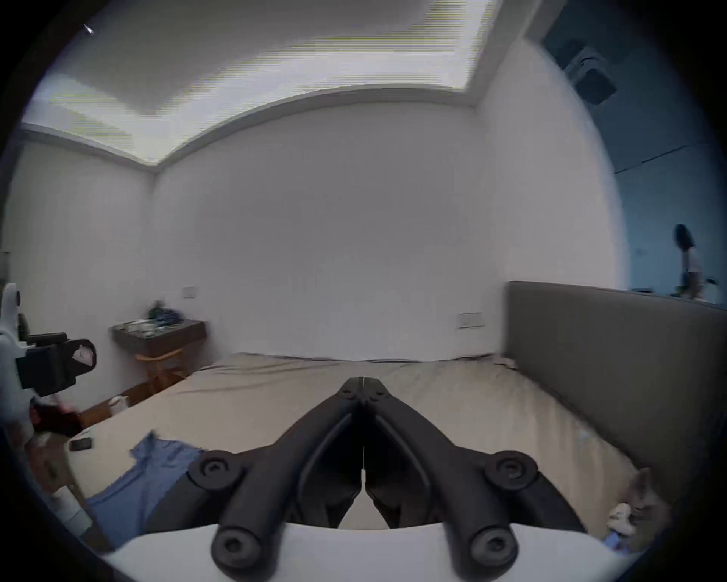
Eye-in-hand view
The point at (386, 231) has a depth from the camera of 128cm.
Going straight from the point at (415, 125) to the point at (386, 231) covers 82cm.
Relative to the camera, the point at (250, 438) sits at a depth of 59cm.
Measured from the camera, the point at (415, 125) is 119cm away.
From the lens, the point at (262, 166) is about 131cm away.
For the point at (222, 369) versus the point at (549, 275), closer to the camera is the point at (549, 275).
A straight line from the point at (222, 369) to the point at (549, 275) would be 197cm long.
